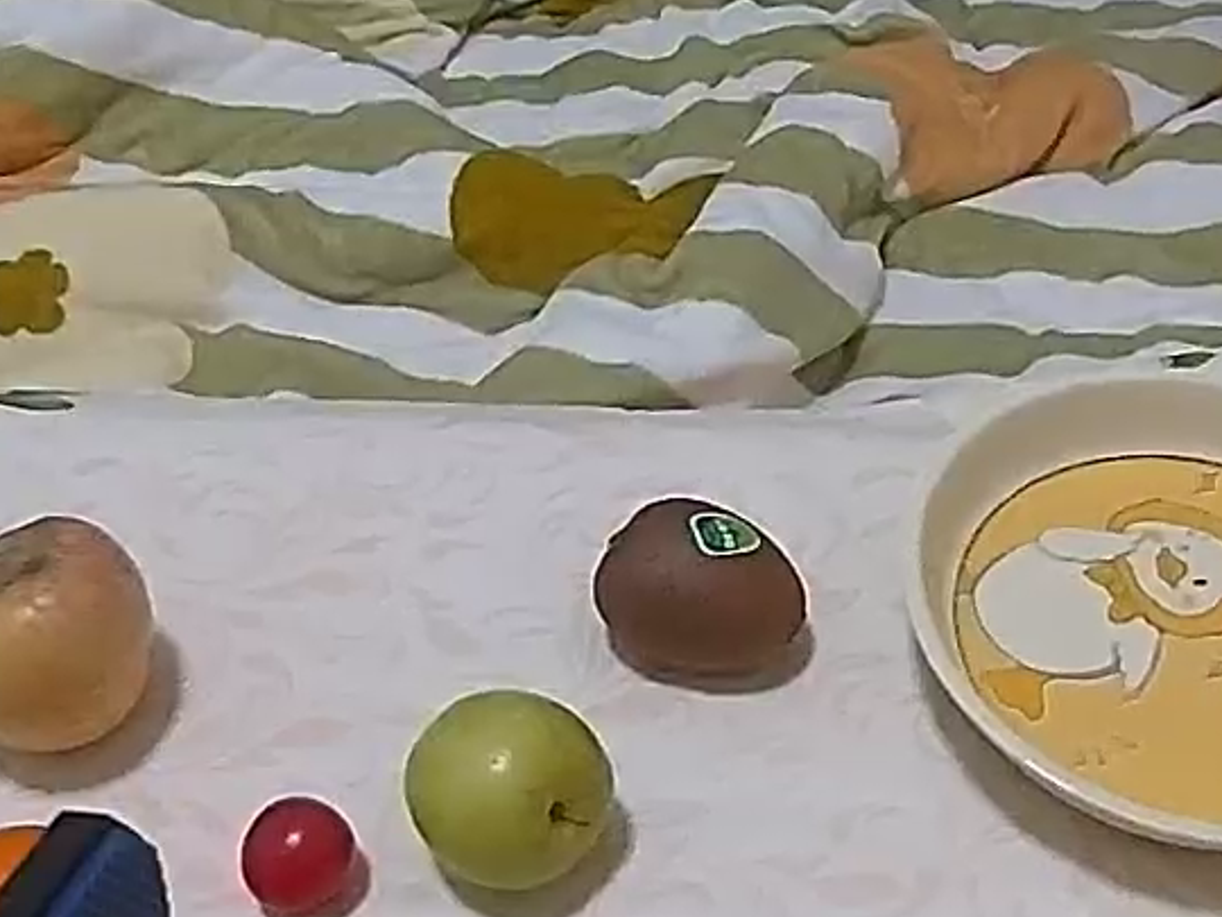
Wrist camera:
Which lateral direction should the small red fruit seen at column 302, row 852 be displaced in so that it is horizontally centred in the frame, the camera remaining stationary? Right.
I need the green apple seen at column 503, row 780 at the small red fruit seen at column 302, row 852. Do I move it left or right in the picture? Left.
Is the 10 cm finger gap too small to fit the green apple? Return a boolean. False
